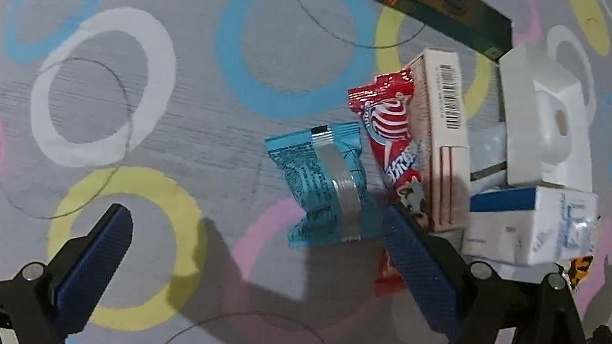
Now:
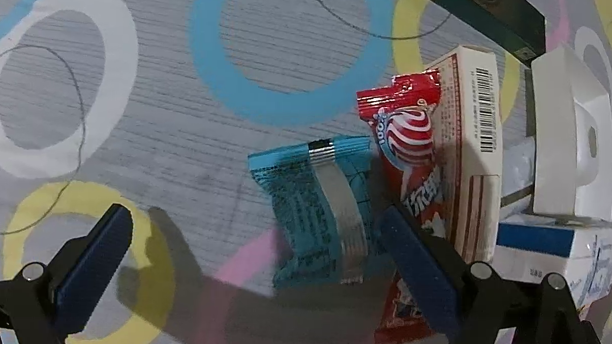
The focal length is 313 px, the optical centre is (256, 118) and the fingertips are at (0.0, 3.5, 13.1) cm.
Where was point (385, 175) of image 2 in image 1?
[371, 150]
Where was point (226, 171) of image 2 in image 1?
[249, 153]
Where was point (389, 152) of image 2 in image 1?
[373, 133]
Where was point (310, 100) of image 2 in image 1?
[312, 98]
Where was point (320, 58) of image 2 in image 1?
[318, 66]
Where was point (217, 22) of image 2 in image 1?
[237, 40]
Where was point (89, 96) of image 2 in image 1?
[135, 99]
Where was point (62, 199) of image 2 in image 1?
[111, 182]
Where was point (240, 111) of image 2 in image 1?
[258, 108]
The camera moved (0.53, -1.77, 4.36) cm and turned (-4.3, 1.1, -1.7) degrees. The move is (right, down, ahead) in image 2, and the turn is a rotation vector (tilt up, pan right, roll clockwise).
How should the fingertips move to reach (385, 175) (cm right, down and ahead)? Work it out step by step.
Match in image 1: (371, 150)
Lens distortion: small
Without the rotation = (371, 150) rotated by (4.3, -1.1, 1.7) degrees = (363, 130)
Disparity in y = 130 − 175 = -45 px
Pixels from centre = 130 − 118 = 12 px
Depth = (focal length × move down − pixels from centre × move ahead) / disparity = (313 × (-1.77) − 12 × 4.36) / (-45) = (-554.01 − 52.32) / (-45) = -606.33 / (-45) = 13.5 cm
Right of the camera ≈ 6.0 cm
Down from the camera ≈ 2.6 cm
Offset = (right, down, depth) − fingertips = (6.0, 2.6, 13.5) − (0.0, 3.5, 13.1) = (6.0, -0.9, 0.4) cm
Would the fingertips close on that exact spot? no
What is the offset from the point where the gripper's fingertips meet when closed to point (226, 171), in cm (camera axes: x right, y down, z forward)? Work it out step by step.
Match in image 1: (249, 153)
Lens distortion: small
Without the rotation = (249, 153) rotated by (4.3, -1.1, 1.7) degrees = (242, 129)
Disparity in y = 129 − 171 = -42 px
Pixels from centre = 129 − 118 = 11 px
Depth = (focal length × move down − pixels from centre × move ahead) / disparity = (313 × (-1.77) − 11 × 4.36) / (-42) = (-554.01 − 47.96) / (-42) = -601.97 / (-42) = 14.3 cm
Right of the camera = (x − centre x) × depth / focal length = (226 − 256) × 14.3 / 313 = -1.4 cm
Down from the camera = (y − centre y) × depth / focal length = (171 − 118) × 14.3 / 313 = 2.4 cm
Offset = (right, down, depth) − fingertips = (-1.4, 2.4, 14.3) − (0.0, 3.5, 13.1) = (-1.4, -1.1, 1.2) cm
Would the fingertips close on that exact spot? maybe
